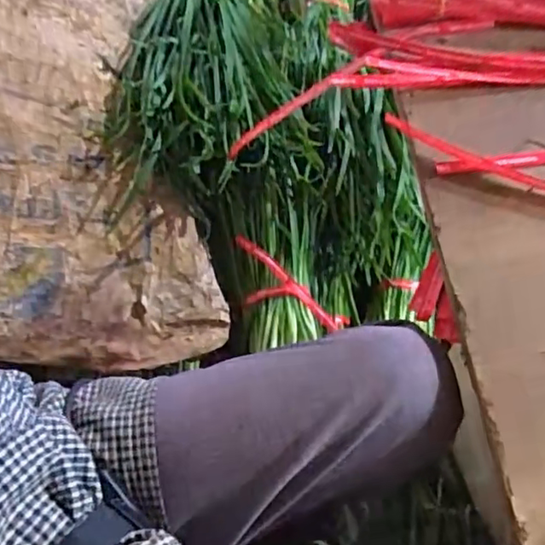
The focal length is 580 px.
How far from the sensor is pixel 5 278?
24.23 inches

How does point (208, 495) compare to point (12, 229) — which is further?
point (12, 229)

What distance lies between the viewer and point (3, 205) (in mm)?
636

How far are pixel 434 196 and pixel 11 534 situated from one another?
1.140 feet

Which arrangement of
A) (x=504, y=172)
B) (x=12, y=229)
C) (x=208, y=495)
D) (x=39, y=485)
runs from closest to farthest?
(x=39, y=485)
(x=208, y=495)
(x=504, y=172)
(x=12, y=229)

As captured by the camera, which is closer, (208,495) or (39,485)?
(39,485)

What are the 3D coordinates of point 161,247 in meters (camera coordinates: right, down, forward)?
(-0.124, -0.023, 0.679)

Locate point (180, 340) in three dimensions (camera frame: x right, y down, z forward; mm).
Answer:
(-103, 82, 666)

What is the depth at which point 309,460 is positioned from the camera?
1.183 feet

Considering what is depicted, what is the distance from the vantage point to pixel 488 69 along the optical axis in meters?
0.489

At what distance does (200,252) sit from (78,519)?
427 mm

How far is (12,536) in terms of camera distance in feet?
0.959

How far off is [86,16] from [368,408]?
63.3 cm

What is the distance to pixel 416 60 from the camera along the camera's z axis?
50.0 cm

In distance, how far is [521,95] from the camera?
478 mm

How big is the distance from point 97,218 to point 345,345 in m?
0.380

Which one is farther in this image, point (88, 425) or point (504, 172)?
point (504, 172)

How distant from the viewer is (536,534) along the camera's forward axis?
12.13 inches

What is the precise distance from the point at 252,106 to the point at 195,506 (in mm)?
464

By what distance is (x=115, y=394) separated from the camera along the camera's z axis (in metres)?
0.414

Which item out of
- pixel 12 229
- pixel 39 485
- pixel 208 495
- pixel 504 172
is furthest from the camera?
pixel 12 229

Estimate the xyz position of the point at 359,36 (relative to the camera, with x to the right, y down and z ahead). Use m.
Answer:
(0.076, -0.198, 0.519)

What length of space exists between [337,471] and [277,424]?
0.052 meters
